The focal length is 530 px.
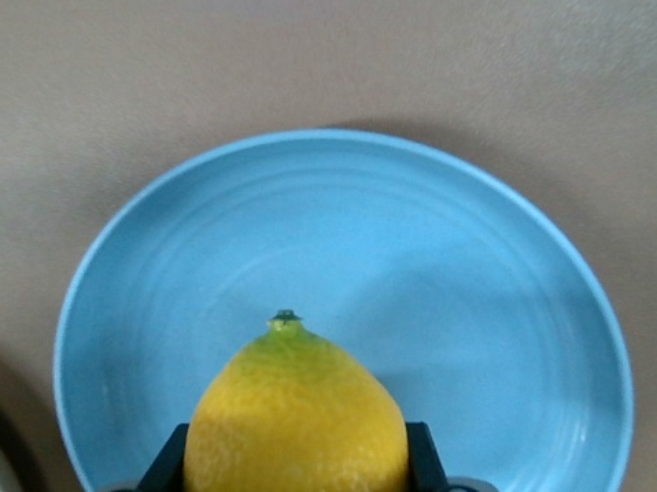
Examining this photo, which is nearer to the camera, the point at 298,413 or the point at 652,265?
the point at 298,413

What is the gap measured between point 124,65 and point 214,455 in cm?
13.2

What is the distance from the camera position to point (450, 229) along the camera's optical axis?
6.44 inches

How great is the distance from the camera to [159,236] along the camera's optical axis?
0.168 meters

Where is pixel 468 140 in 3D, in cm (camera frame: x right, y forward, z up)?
(4.5, 17.0, 3.4)

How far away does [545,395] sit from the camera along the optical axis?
0.567 ft

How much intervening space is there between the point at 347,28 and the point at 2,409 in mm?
205

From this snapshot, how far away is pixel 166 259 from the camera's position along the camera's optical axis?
173 mm

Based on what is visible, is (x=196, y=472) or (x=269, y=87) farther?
(x=269, y=87)

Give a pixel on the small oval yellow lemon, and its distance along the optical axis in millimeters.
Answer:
(294, 461), 110 millimeters

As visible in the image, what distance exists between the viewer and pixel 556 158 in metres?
0.167

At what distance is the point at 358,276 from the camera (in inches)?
6.84

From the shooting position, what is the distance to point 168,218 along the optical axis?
0.166 m

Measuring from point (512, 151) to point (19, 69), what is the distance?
17.0 cm

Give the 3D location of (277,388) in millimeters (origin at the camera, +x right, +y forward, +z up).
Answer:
(-11, 121, -32)

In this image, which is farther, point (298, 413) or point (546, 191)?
point (546, 191)

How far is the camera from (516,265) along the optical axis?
0.531 ft
